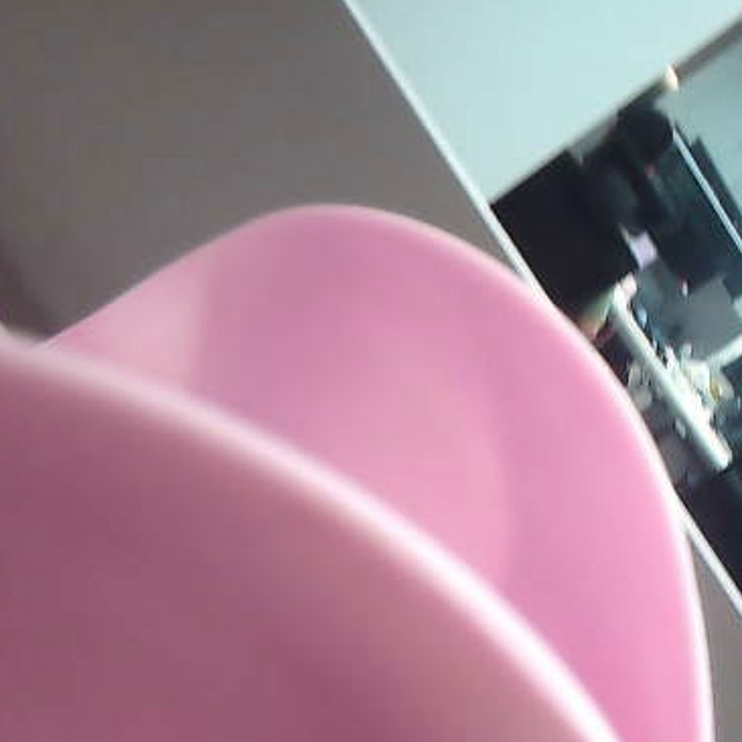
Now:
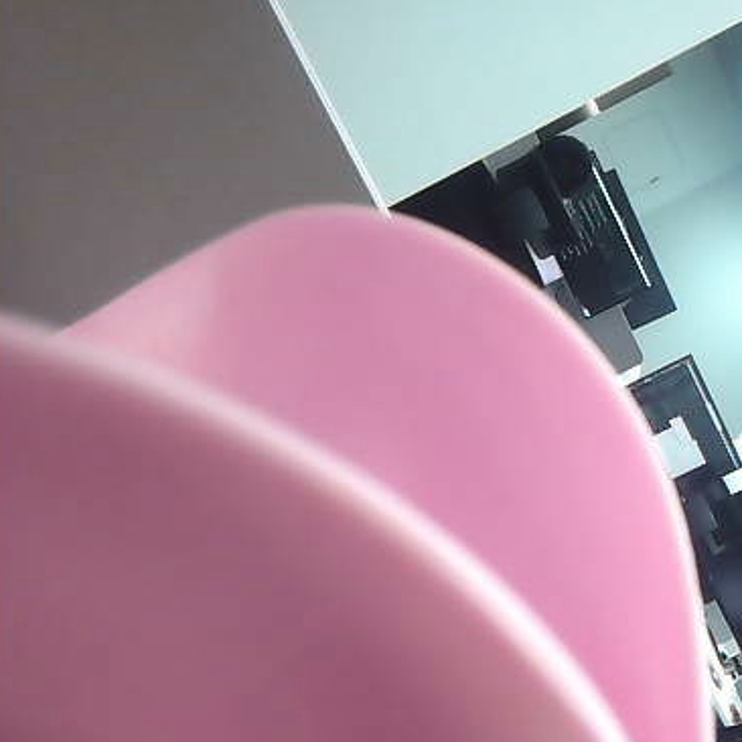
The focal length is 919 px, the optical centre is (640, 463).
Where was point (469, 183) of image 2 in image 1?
[559, 171]
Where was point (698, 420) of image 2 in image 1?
out of view
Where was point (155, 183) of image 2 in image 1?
[247, 197]
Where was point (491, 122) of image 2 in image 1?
[571, 108]
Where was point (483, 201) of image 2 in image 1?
[574, 187]
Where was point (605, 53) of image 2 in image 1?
[677, 20]
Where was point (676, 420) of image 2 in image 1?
out of view
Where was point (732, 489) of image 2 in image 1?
out of view
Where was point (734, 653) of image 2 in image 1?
out of view
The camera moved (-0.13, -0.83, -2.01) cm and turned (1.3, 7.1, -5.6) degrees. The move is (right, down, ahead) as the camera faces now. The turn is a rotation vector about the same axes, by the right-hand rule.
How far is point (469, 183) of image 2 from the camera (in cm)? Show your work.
Match in image 1: (559, 171)
Lens distortion: small
With the camera's turn undone = (559, 171) rotated by (-1.3, -7.1, 5.6) degrees = (472, 177)
Parallax in y = 177 − 183 = -6 px, too small to triangulate
Depth ≈ 257.0 cm
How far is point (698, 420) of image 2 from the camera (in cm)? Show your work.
Match in image 1: out of view, so can't triangulate
Depth ≈ 365.0 cm
